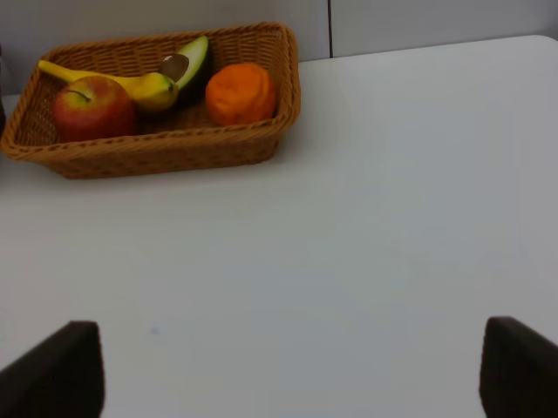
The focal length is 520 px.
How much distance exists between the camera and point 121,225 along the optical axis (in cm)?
51.0

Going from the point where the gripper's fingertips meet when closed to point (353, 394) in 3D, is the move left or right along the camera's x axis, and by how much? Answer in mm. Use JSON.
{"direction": "right", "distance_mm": 48}

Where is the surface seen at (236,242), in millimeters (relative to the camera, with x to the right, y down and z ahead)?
(-38, 27, 478)

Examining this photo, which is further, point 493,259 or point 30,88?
point 30,88

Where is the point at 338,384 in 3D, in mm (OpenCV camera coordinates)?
(43, 123, 378)

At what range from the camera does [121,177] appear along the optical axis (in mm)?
556

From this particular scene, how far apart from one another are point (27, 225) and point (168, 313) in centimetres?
19.4

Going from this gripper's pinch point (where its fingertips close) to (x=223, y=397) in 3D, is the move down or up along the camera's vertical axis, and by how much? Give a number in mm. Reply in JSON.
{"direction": "down", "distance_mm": 103}

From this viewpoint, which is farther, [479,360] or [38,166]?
[38,166]

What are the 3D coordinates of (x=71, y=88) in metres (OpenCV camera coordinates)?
(-0.200, -0.121, 0.515)

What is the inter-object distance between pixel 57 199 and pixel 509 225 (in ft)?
1.431

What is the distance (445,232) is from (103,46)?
43.0 centimetres

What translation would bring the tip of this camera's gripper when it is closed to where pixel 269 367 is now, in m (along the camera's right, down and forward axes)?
(-0.011, 0.085, 0.274)

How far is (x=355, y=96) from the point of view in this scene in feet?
1.986

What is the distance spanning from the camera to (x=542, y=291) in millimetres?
410

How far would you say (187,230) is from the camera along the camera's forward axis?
1.627ft

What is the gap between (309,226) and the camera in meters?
0.481

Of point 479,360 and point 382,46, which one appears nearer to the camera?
point 479,360

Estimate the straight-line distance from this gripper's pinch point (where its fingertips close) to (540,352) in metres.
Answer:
0.049

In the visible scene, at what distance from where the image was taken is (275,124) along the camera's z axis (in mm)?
480

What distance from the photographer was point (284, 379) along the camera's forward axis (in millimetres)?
386

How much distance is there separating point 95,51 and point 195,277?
1.047ft

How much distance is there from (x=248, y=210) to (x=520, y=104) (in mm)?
311

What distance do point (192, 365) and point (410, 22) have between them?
46.8 centimetres

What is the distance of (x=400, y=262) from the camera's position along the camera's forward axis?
17.43 inches

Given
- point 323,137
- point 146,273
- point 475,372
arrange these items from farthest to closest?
point 323,137 → point 146,273 → point 475,372

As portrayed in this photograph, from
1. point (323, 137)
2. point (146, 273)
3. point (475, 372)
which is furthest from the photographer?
point (323, 137)
